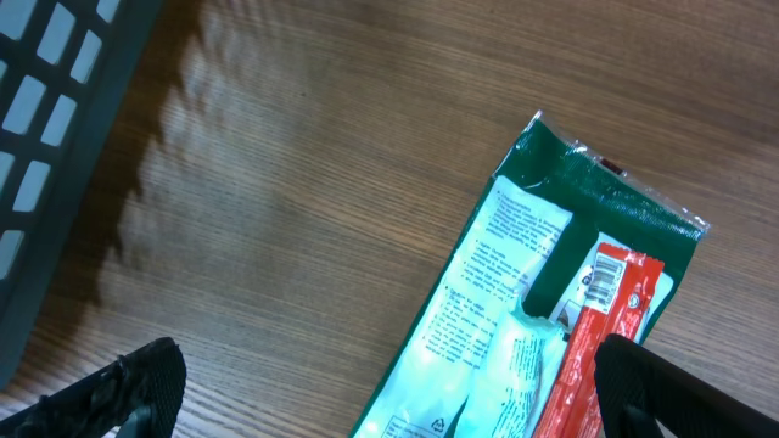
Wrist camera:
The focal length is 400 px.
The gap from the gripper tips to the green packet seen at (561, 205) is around 19 centimeters.
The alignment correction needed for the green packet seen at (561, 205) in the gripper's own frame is 11 centimeters to the right and 3 centimeters down.
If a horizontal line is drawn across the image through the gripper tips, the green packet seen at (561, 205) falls above it.
